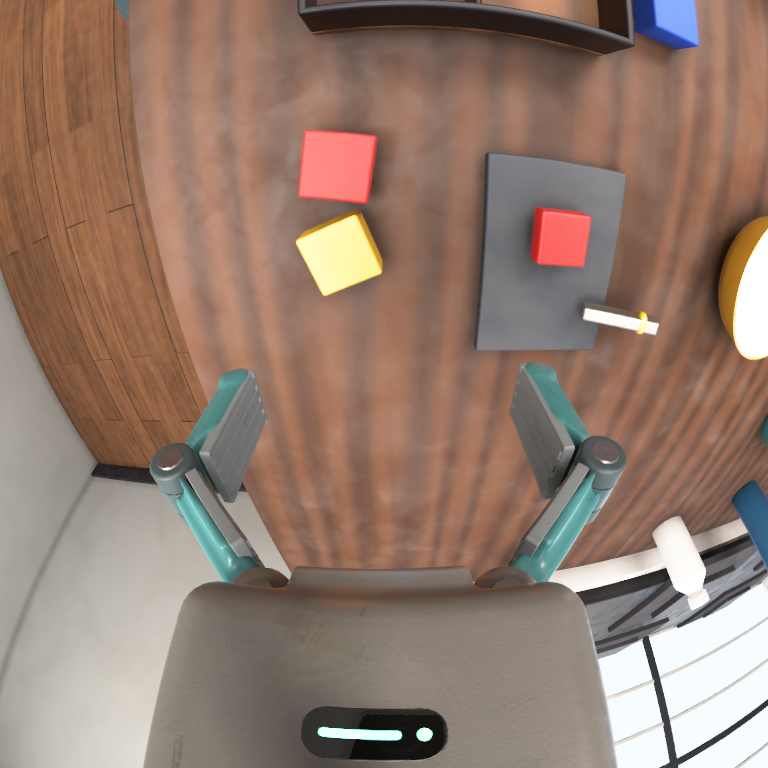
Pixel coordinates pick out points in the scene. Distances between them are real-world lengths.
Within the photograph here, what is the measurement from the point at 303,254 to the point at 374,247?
0.143 ft

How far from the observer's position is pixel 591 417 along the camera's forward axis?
31.6cm

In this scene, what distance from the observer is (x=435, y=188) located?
205mm

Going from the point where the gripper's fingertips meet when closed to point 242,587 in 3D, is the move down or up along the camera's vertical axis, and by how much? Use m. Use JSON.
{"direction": "down", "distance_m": 0.032}

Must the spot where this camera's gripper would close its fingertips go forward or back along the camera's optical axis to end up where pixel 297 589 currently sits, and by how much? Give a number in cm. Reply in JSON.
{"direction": "back", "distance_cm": 8.2}

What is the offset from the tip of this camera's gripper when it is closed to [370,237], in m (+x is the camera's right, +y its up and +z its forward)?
(-0.009, 0.093, 0.078)

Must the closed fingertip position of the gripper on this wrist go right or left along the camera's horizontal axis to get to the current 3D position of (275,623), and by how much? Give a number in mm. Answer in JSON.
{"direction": "left", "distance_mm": 17}

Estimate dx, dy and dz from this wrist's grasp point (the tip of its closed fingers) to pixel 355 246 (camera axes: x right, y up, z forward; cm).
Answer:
(-1.8, 8.2, 6.7)

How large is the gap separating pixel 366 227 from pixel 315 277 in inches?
1.74

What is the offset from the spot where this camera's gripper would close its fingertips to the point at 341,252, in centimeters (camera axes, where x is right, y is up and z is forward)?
(-2.6, 7.9, 6.9)

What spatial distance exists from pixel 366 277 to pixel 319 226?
0.044 meters

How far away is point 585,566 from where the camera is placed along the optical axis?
52.2 centimetres

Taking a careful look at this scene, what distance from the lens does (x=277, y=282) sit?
24.2 centimetres

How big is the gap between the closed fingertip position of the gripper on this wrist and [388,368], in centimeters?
14.9

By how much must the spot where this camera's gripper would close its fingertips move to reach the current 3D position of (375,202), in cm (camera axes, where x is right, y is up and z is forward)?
(-0.6, 11.6, 7.4)

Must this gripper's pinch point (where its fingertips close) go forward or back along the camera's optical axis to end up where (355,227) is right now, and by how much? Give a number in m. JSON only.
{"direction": "forward", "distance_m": 0.060}

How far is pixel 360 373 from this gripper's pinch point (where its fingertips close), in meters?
0.153

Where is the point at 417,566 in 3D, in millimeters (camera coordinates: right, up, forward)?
(48, -264, 486)

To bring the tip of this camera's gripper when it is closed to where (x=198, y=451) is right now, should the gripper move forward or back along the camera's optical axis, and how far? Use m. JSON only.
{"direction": "back", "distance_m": 0.036}

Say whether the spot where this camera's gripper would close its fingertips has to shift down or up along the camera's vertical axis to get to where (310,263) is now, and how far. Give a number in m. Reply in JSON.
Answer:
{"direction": "up", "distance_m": 0.075}
